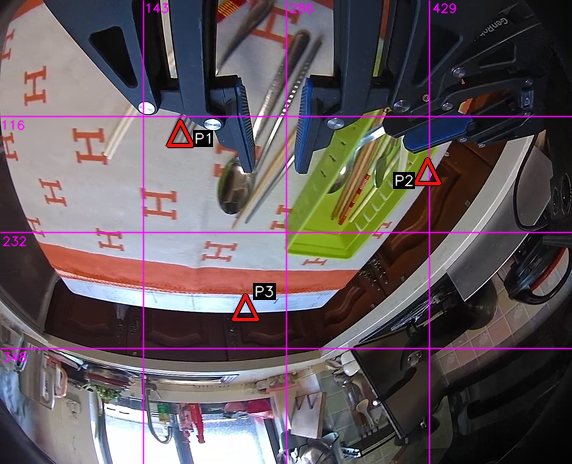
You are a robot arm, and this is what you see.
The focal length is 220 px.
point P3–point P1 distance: 0.402 meters
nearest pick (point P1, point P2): point P1
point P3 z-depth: 0.470 meters
